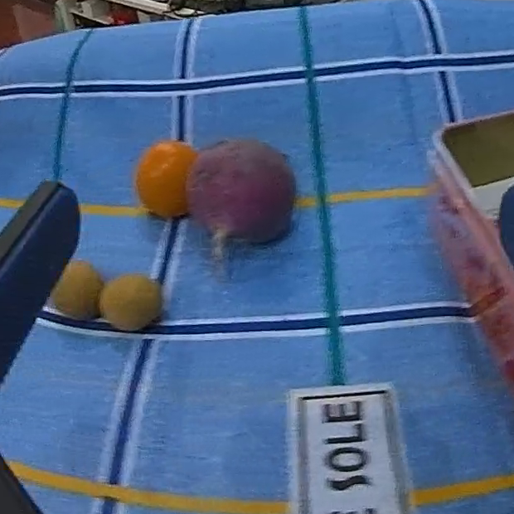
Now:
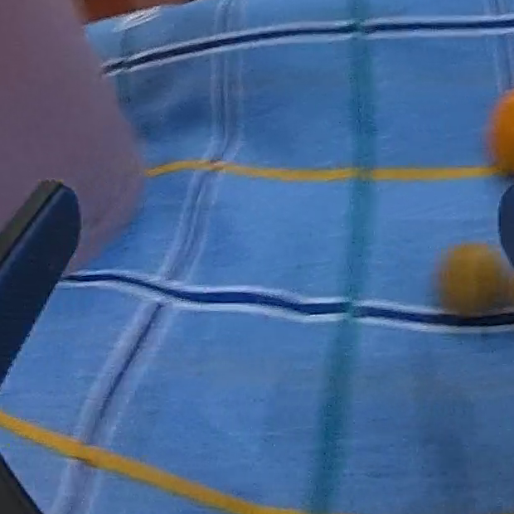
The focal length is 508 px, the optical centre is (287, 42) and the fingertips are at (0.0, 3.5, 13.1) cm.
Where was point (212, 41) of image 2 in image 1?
out of view
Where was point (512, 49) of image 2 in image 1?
[186, 108]
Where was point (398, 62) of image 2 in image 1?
[90, 117]
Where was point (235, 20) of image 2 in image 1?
out of view
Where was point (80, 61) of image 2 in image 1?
out of view
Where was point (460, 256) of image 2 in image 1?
[72, 273]
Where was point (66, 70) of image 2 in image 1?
out of view
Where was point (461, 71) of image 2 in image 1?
[139, 126]
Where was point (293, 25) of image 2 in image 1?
[27, 83]
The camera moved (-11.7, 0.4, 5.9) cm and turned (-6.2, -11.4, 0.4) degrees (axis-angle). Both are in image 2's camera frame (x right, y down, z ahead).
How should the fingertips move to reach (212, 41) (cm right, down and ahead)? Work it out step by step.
Match in image 1: out of view, so can't triangulate
Estimated depth ≈ 29.6 cm
Right of the camera = (x − centre x) × depth / focal length = (212 − 287) × 29.6 / 508 = -4.4 cm
Down from the camera = (y − centre y) × depth / focal length = (41 − 42) × 29.6 / 508 = -0.1 cm
Offset = (right, down, depth) − fingertips = (-4.4, -0.1, 29.6) − (0.0, 3.5, 13.1) = (-4.4, -3.6, 16.5) cm
Would the fingertips close on that exact spot? no
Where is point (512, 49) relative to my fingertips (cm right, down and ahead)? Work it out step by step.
Match in image 1: (186, 108)
Lens distortion: too large to triangulate
Estimated depth ≈ 24.4 cm
Right of the camera ≈ 11.6 cm
Down from the camera ≈ 0.4 cm
Offset = (right, down, depth) − fingertips = (11.6, 0.4, 24.4) − (0.0, 3.5, 13.1) = (11.6, -3.1, 11.3) cm
Would the fingertips close on that exact spot? no
